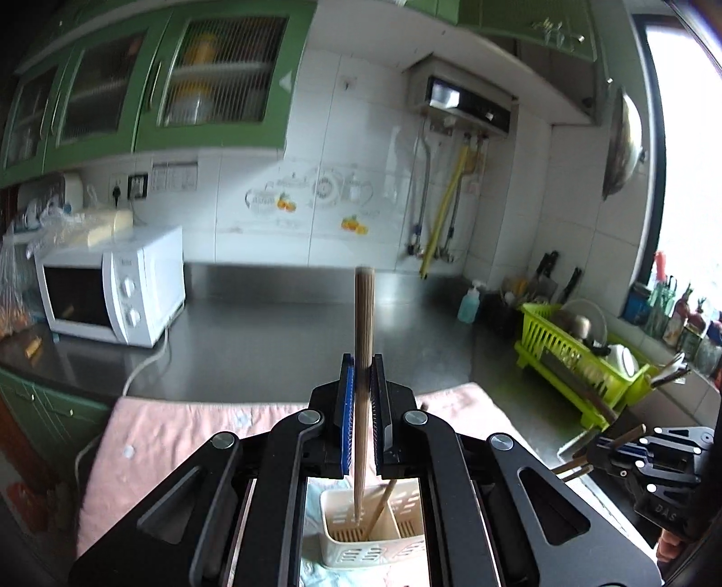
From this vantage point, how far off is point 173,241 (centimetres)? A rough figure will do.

65 cm

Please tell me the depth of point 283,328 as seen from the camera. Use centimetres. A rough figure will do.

77 cm

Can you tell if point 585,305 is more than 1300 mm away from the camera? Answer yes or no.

No

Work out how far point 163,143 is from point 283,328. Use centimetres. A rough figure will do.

58 cm

